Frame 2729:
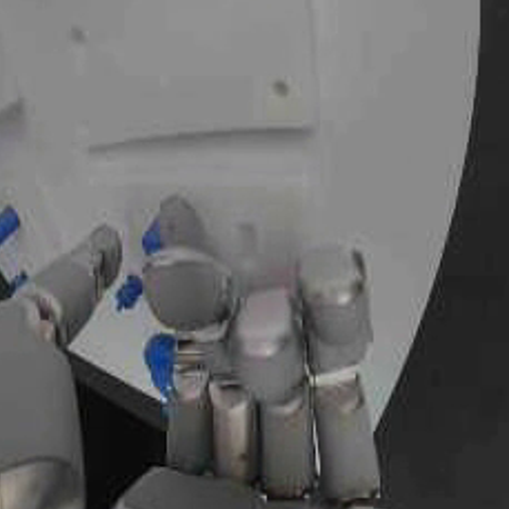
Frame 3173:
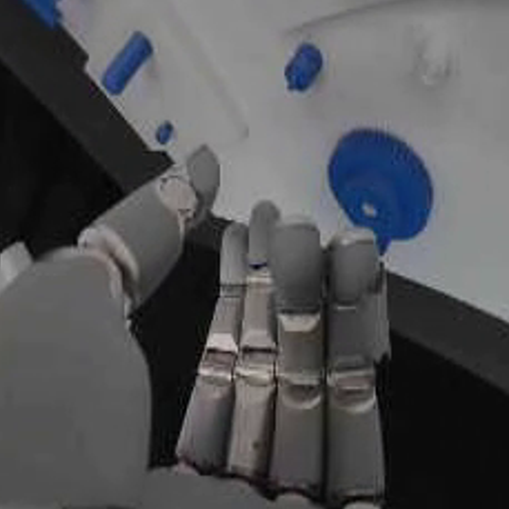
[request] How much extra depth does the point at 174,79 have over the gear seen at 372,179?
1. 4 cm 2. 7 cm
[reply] 1. 4 cm
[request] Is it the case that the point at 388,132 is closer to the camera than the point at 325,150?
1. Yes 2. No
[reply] 1. Yes
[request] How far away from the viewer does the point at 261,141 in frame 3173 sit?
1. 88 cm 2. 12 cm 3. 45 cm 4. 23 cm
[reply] 4. 23 cm
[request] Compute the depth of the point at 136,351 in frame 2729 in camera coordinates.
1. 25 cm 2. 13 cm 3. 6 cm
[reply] 1. 25 cm
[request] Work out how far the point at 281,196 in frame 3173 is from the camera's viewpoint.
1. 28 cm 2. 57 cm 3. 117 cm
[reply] 1. 28 cm
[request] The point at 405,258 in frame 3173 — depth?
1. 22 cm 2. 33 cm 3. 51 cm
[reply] 1. 22 cm
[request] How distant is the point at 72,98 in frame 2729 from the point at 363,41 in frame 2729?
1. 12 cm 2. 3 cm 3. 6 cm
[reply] 1. 12 cm
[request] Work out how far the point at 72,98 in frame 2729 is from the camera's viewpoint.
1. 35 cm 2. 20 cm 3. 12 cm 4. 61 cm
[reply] 3. 12 cm
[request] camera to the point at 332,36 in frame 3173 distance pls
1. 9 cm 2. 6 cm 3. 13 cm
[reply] 3. 13 cm
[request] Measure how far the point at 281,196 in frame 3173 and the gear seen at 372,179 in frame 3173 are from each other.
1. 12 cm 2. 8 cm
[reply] 1. 12 cm
